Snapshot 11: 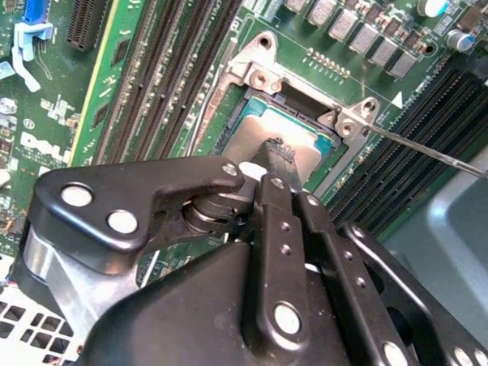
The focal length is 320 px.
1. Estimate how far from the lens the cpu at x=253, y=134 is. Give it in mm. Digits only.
150
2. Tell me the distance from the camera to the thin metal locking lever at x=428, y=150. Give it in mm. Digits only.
113
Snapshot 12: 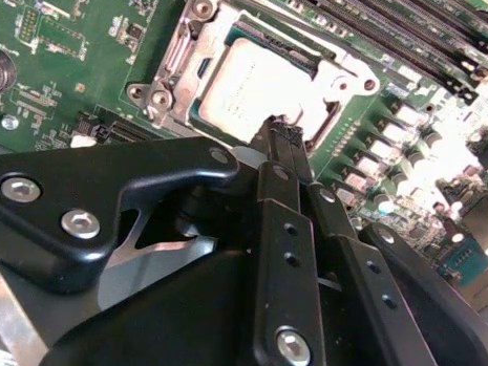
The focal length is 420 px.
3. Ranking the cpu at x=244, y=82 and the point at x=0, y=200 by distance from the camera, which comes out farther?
cpu at x=244, y=82
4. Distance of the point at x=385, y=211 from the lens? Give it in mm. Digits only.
217
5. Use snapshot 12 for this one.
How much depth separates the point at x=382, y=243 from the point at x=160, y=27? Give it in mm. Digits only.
68
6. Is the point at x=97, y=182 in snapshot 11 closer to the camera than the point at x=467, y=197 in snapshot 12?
yes
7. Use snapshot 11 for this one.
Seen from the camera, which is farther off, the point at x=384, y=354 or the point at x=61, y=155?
point at x=61, y=155
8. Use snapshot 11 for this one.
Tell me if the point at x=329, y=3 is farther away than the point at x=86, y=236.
yes
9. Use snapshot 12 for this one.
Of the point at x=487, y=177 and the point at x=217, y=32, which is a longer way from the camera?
point at x=487, y=177
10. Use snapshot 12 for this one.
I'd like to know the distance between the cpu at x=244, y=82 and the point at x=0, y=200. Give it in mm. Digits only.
131
